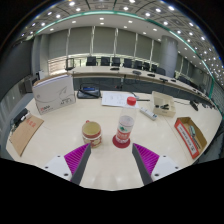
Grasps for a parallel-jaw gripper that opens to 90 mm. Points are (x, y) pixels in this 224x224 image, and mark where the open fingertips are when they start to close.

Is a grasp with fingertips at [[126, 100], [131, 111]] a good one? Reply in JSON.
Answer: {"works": true}

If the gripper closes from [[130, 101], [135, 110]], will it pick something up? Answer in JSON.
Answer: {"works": true}

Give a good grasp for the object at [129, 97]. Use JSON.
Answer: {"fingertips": [[118, 104], [141, 109]]}

